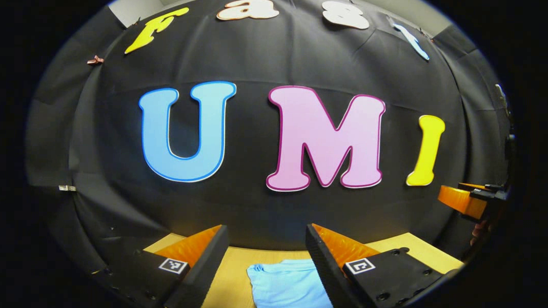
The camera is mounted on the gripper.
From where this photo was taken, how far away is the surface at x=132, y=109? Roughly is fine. Its depth is about 385 mm.
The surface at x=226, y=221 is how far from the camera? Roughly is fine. Its depth is about 468 mm.
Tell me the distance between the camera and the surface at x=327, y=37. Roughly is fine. About 409 mm.
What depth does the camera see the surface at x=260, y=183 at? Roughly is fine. Looks like 431 mm.
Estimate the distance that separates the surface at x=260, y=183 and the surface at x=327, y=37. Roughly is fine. They're about 595 mm apart.
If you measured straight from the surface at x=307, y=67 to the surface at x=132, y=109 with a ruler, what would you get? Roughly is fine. ~594 mm
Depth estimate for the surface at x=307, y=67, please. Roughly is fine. 411 mm or so.
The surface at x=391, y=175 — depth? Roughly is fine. 427 mm or so.
